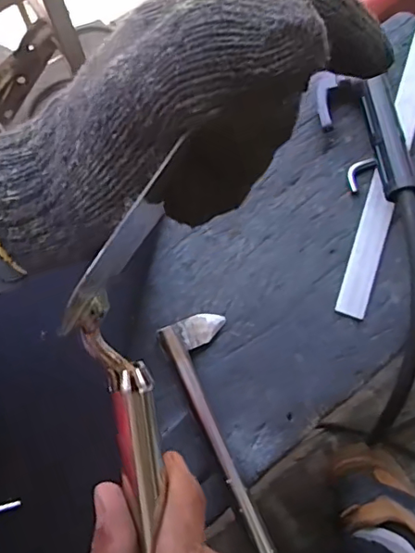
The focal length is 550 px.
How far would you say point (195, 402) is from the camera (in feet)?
1.536

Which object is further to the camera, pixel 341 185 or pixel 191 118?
pixel 341 185

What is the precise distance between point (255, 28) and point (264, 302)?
0.369 meters

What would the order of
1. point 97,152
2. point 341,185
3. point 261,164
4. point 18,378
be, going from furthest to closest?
point 341,185, point 18,378, point 261,164, point 97,152

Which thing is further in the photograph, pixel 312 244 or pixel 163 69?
pixel 312 244

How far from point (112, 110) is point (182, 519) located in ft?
0.558

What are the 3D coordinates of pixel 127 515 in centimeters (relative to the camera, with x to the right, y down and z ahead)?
(-3.4, 10.2, 24.1)

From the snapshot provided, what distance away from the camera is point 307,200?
20.43 inches

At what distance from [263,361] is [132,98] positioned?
35.8 centimetres

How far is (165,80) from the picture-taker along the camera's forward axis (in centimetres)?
14.9

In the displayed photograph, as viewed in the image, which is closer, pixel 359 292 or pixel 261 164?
pixel 261 164

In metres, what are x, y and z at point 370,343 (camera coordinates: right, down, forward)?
(0.142, 0.058, 0.490)

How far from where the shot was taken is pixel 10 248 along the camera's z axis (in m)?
0.211

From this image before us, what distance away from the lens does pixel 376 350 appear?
1.604 ft

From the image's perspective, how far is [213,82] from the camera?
0.145 metres

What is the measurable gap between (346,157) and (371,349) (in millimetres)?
181

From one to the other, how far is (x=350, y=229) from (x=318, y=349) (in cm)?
11.5

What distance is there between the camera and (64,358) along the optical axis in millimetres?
399

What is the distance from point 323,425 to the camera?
0.767 m

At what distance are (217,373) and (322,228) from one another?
0.541 ft

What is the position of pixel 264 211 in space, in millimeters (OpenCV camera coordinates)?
(53, -60, 514)

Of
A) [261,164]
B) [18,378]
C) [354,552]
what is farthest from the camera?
[354,552]

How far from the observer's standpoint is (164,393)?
1.566ft
